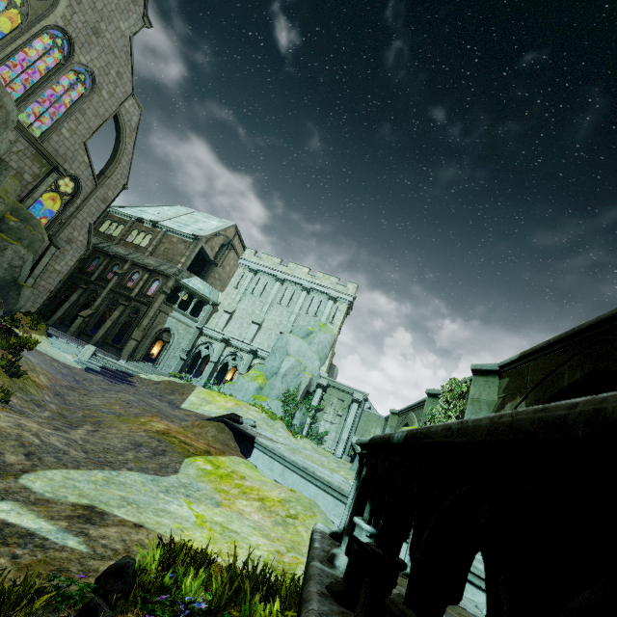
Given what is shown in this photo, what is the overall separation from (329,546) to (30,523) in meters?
3.42

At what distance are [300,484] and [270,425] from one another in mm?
14298

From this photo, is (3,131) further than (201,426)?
No

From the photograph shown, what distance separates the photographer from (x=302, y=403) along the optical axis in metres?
28.0

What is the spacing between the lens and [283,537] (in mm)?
5910

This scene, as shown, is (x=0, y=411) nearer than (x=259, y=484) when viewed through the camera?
Yes

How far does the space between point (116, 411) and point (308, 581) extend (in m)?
12.7

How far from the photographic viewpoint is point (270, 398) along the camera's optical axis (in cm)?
2686

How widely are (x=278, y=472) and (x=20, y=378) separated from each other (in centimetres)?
879

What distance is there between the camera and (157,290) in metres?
30.7

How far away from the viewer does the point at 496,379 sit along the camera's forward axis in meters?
9.59

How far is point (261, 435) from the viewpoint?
14070 millimetres

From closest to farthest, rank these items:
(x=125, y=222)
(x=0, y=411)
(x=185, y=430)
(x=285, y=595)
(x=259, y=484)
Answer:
(x=285, y=595), (x=0, y=411), (x=259, y=484), (x=185, y=430), (x=125, y=222)

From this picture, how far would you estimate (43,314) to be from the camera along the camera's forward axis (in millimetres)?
29797

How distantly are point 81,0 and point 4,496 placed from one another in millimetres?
30990

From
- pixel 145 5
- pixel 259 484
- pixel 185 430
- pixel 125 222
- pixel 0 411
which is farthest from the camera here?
pixel 125 222

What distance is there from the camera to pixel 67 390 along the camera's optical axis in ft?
41.7

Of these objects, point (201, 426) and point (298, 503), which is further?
point (201, 426)

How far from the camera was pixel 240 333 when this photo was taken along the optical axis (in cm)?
3216

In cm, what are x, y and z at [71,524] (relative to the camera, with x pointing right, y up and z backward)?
(-286, -261, -373)

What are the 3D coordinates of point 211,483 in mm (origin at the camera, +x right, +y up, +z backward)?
(-2396, -4327, -7629)

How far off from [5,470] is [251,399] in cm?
2302

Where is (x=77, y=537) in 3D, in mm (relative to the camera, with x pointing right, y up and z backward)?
(-2618, -2596, -3498)
